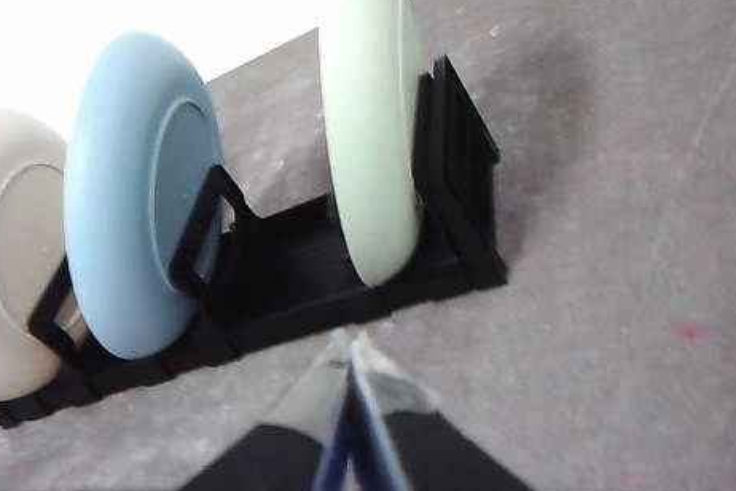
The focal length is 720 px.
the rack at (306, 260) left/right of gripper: left
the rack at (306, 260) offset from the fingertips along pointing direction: 32.3 cm
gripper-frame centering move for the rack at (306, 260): left: 3.0 cm and down: 12.8 cm
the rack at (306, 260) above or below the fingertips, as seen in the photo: above
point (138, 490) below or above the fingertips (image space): below
